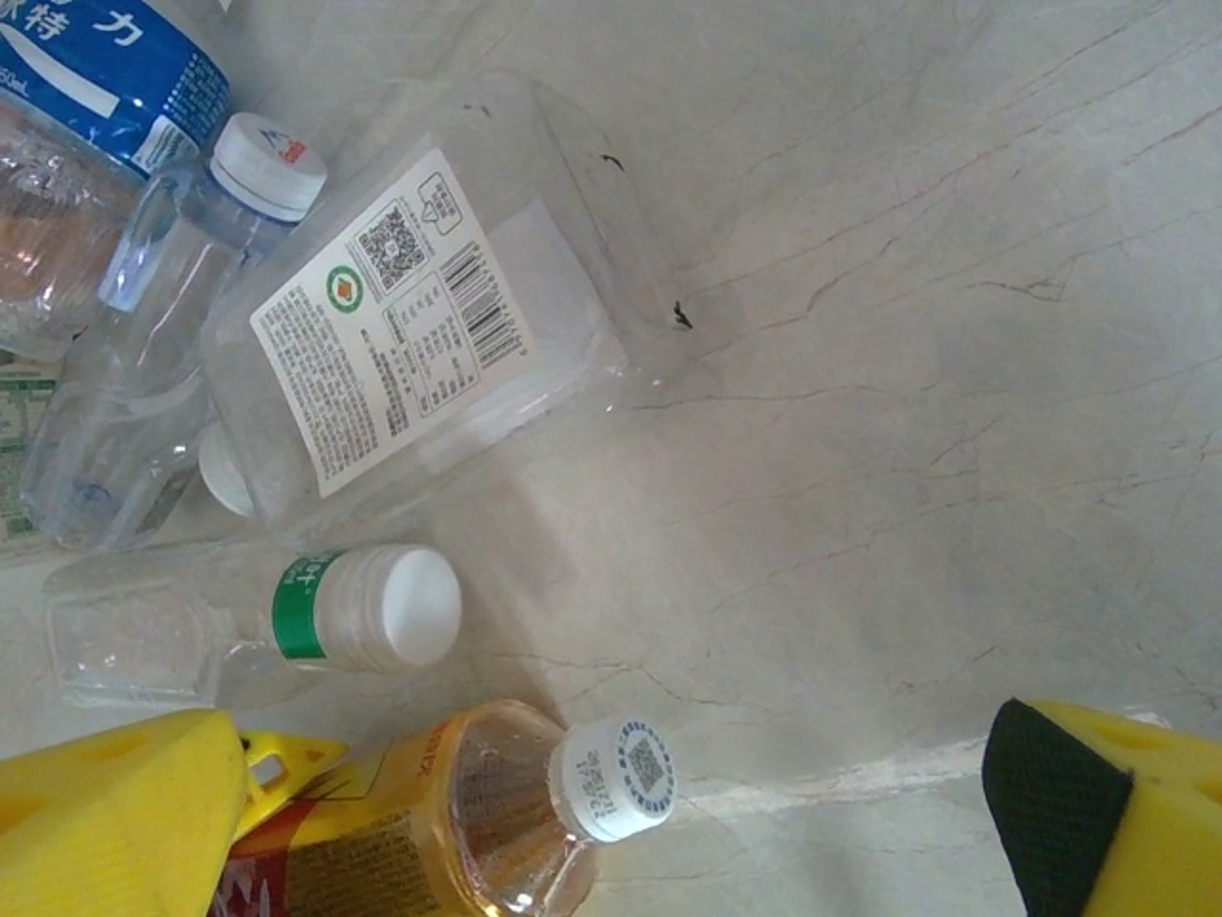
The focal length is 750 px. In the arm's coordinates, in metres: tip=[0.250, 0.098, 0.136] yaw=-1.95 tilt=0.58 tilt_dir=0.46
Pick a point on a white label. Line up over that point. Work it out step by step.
White label: pixel (396, 329)
Spot straight below the gripper: (815, 549)
Error right in the picture: about -0.100 m
Error up in the picture: about 0.061 m
Picture right, in the arm's axes = (cos(yaw), sin(yaw)) = (cos(-1.95), sin(-1.95)) = (-0.370, -0.929)
Picture up, in the arm's axes = (-sin(yaw), cos(yaw)) = (0.929, -0.370)
Move = error right * picture right + error up * picture up = -0.100 * (-0.370, -0.929) + 0.061 * (0.929, -0.370) = (0.094, 0.070) m
Goal = tip + move = (0.250, 0.098) + (0.094, 0.070) = (0.344, 0.168) m
Distance to move = sqrt(0.094^2 + 0.070^2) = 0.117 m
Lined up already (within 0.02 m)? 0.117 >= 0.02, so no
